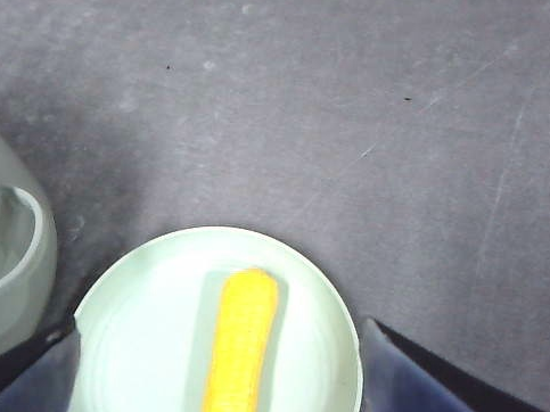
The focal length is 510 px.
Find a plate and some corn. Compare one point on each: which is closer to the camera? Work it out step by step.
Plate: at (147, 316), depth ≈ 37.7 cm
Corn: at (248, 303), depth ≈ 33.9 cm
Compare the depths: 33.9 < 37.7
Answer: corn
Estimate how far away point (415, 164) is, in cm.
42.5
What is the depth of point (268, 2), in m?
0.53
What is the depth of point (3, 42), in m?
0.54
